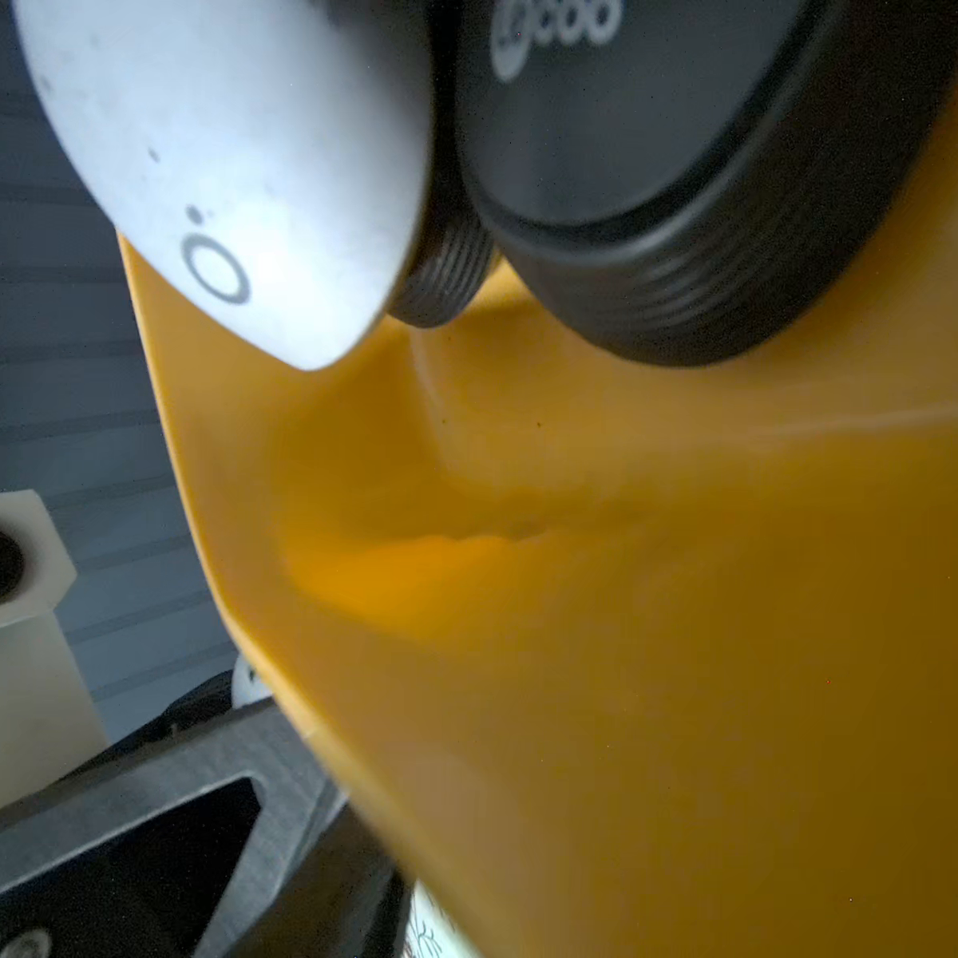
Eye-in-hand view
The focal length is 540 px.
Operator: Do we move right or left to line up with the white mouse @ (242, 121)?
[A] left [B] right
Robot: A
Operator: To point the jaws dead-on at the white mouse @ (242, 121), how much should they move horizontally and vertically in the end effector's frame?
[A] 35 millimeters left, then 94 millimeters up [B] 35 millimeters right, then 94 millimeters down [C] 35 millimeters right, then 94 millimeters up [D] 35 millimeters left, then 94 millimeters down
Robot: A
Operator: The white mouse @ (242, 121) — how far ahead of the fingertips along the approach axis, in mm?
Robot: 9 millimeters
